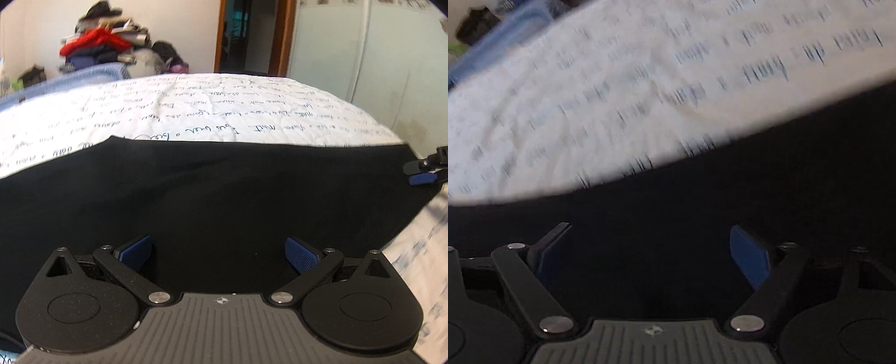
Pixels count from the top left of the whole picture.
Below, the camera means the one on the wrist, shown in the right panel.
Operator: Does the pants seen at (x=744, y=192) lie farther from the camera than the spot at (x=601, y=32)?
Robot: no
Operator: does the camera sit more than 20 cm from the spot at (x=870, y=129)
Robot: no
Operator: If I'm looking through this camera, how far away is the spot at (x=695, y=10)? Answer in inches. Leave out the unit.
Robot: 13.7
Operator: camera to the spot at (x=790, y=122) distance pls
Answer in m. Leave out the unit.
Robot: 0.196
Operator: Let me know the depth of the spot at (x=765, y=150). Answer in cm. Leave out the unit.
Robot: 19.1
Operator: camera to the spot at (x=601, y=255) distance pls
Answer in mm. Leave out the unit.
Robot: 210
